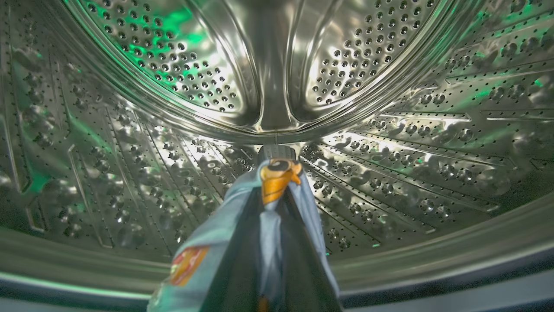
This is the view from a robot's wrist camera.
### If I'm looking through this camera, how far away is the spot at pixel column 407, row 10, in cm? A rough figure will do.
23cm

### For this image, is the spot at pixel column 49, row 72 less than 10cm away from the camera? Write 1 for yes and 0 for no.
0

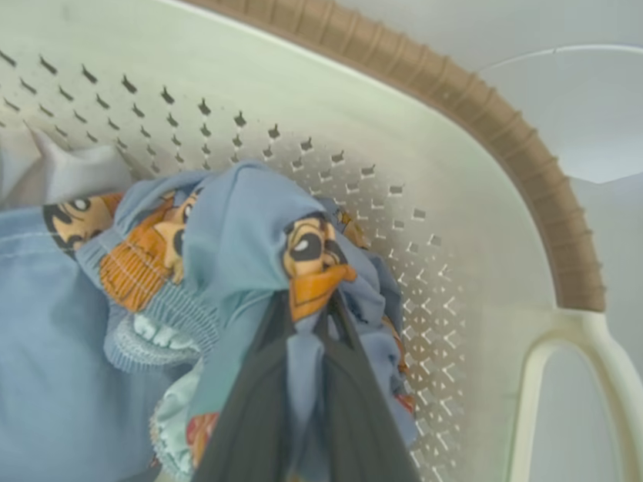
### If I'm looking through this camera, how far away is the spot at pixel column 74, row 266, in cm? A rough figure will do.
12cm

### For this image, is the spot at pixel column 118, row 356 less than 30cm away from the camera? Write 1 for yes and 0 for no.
1

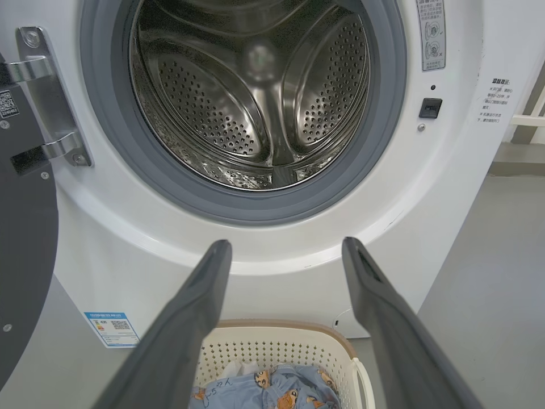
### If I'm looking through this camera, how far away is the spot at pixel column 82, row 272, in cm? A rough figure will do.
39cm

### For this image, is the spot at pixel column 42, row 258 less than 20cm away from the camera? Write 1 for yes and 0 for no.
0

